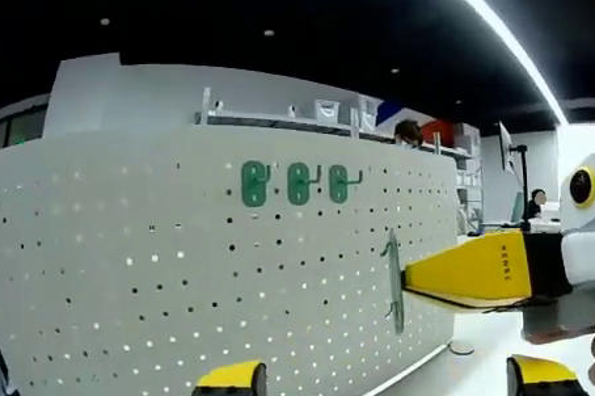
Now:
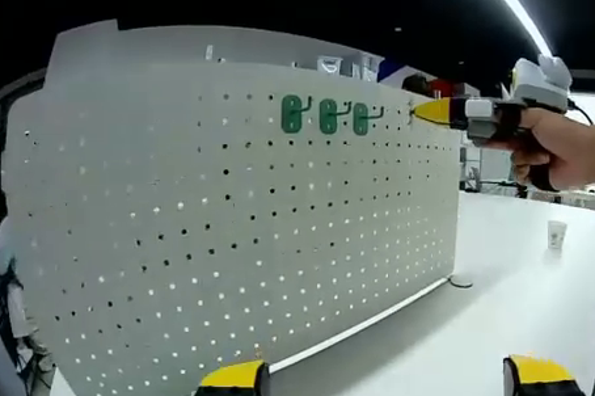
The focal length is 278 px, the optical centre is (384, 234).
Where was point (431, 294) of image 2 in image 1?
[431, 363]
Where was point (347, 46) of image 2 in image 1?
[345, 89]
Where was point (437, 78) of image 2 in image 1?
[435, 119]
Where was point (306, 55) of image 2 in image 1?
[303, 98]
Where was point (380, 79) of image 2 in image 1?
[379, 122]
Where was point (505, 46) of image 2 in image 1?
[501, 82]
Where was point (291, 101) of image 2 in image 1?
[254, 169]
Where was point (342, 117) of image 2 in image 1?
[316, 184]
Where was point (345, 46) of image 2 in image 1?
[342, 89]
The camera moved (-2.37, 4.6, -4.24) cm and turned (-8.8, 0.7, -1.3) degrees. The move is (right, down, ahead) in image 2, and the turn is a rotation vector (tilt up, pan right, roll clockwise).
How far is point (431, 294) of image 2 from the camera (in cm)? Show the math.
Match in image 1: (431, 363)
Lens distortion: too large to triangulate
Depth ≈ 53.9 cm
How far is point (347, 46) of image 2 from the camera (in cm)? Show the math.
Match in image 1: (345, 89)
Lens distortion: too large to triangulate
Depth ≈ 301.4 cm
